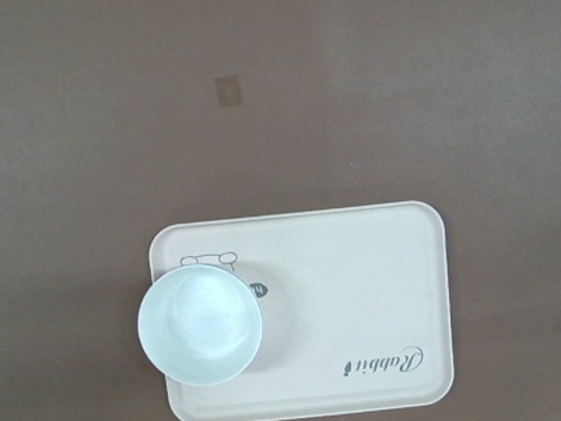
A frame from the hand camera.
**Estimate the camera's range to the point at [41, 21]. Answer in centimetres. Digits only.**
55.8

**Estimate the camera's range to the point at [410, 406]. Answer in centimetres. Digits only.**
56.9

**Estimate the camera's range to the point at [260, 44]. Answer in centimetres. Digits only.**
55.5

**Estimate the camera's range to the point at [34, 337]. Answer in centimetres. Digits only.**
57.6

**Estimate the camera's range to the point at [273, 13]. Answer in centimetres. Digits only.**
55.3

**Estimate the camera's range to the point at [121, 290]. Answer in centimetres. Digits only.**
57.1

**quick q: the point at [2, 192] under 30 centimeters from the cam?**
No.

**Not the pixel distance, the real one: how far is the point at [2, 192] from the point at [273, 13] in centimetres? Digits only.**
33.3

